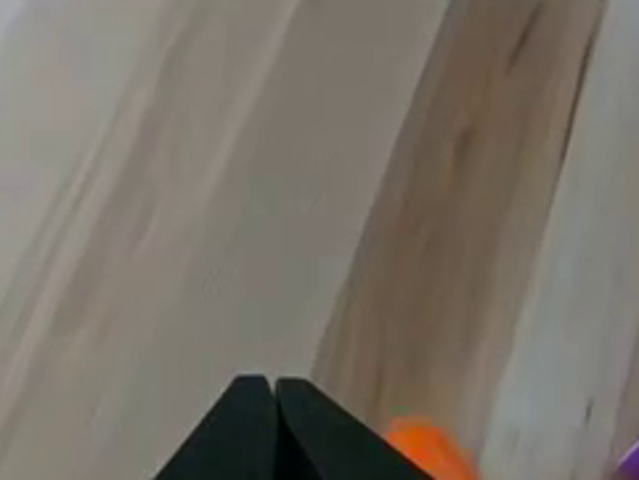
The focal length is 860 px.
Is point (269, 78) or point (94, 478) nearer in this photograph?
point (94, 478)

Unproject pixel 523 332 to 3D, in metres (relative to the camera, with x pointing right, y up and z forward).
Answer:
(0.049, -0.023, 0.216)

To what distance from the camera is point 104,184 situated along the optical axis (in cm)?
24.4

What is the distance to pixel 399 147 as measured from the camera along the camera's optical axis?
0.245 m

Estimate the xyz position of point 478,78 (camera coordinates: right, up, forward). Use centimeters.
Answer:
(4.4, 4.6, 25.5)

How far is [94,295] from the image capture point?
22.6 centimetres

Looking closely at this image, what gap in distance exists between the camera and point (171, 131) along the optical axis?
251mm

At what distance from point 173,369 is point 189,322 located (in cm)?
1.4

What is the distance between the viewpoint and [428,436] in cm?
20.0

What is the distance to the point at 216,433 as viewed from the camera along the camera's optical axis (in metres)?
0.086

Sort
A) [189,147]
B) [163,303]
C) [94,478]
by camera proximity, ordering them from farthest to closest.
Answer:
[189,147] > [163,303] > [94,478]

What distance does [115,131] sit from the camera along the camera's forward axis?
0.253m

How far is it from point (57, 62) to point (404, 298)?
0.134 metres

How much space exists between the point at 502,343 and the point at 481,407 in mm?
17

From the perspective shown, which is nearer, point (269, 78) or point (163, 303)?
point (163, 303)

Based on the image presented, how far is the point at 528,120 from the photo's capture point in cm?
24.7

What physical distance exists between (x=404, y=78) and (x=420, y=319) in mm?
76

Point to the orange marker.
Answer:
[436,452]
